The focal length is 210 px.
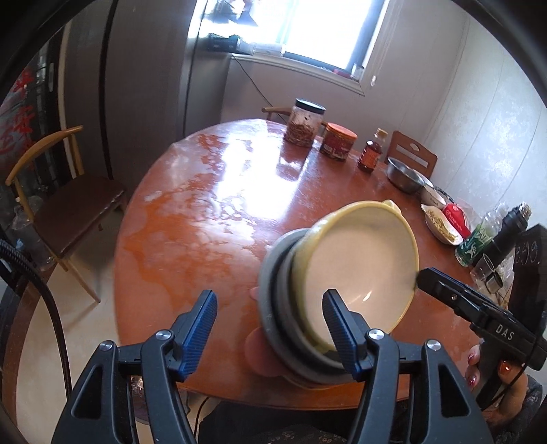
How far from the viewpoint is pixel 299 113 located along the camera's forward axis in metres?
0.532

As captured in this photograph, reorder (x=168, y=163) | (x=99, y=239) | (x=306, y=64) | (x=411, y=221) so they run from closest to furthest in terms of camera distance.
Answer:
1. (x=168, y=163)
2. (x=411, y=221)
3. (x=306, y=64)
4. (x=99, y=239)

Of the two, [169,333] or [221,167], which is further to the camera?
[221,167]

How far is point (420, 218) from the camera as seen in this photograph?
517mm

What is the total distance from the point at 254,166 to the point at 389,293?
375 millimetres

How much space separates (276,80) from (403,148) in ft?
3.131

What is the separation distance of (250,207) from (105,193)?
80.0cm

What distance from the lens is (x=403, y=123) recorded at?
1.162 m

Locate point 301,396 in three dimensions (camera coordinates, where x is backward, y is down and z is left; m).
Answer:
(-0.165, 0.158, -0.030)

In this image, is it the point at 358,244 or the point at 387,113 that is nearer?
the point at 358,244

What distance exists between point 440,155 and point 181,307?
1679mm

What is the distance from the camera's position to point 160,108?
26.46 inches

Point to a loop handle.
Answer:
[391, 205]

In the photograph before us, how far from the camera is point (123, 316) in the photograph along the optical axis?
169 millimetres

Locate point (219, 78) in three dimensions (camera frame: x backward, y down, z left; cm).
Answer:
(-94.1, -94.3, 30.8)

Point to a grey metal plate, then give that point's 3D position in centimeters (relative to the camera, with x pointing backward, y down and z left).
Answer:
(276,306), at (-14.1, 4.8, -0.4)

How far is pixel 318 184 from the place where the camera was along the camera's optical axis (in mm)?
450

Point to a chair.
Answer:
[68, 204]

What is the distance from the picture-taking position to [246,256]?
26.7 cm

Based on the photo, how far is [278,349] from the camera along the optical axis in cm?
13.1
